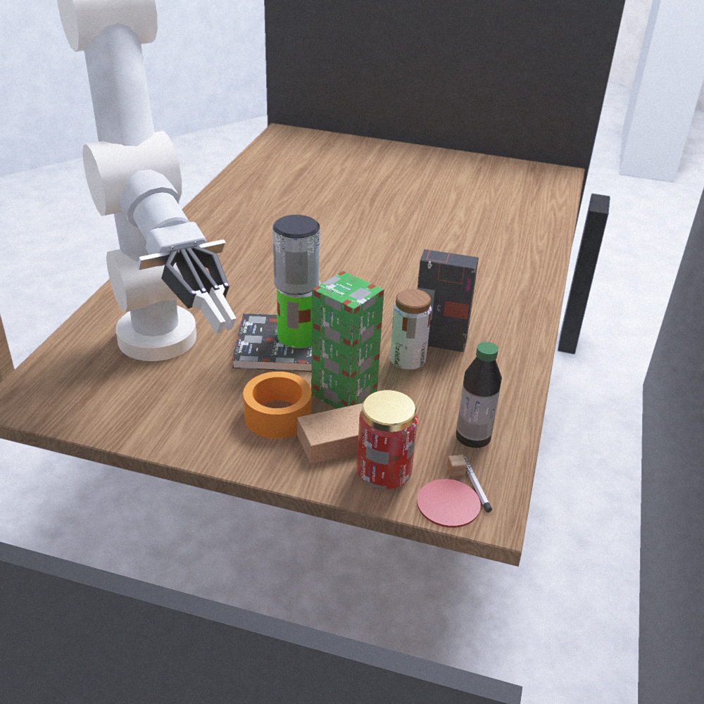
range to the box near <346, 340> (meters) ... 1.22
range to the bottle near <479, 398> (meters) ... 1.19
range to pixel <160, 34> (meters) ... 3.54
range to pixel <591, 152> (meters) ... 2.07
